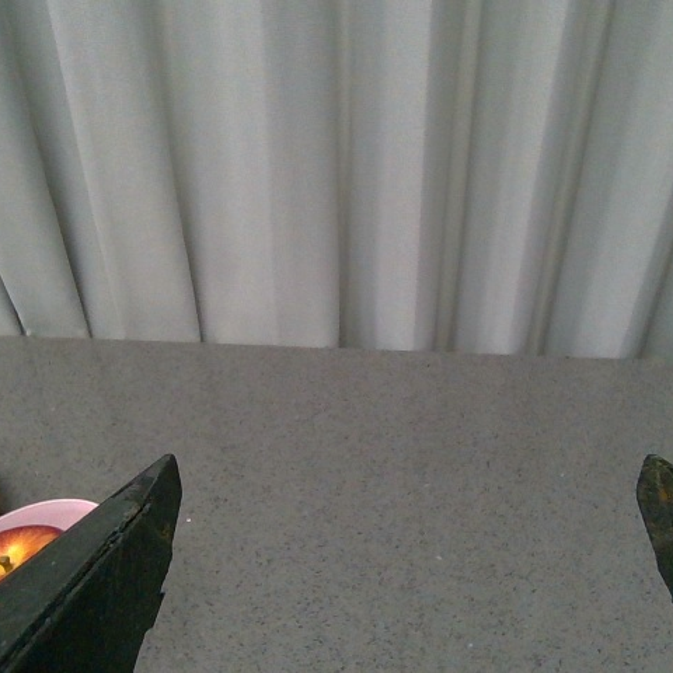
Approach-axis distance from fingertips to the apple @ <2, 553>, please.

Roughly 0.168 m

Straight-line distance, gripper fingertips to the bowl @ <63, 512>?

Roughly 0.394 m

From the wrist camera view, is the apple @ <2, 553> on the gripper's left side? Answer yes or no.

Yes

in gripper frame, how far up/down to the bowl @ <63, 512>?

0.244 m down

